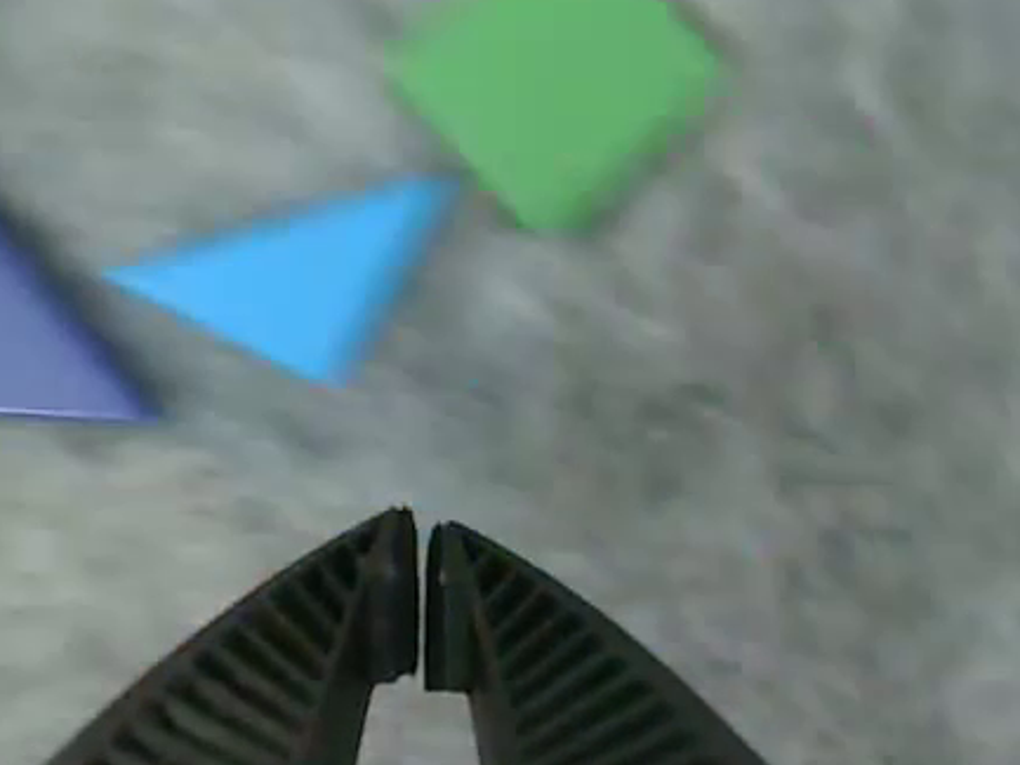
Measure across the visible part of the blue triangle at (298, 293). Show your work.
Physical size: about 2.3 cm
Opposite edges: (277, 220), (323, 380)
Size in the image = sqrt((323 - 277)^2 + (380 - 220)^2) = 166 px
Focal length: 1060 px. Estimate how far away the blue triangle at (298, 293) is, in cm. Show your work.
Depth = focal length * physical size / size in the image = 1060 * 2.3 / 166 = 14.7 cm
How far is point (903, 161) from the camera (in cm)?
15.9
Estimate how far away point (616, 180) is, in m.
0.155
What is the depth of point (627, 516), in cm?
16.0
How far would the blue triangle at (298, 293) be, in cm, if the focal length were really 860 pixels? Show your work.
Depth = focal length * physical size / size in the image = 860 * 2.3 / 166 = 11.9 cm
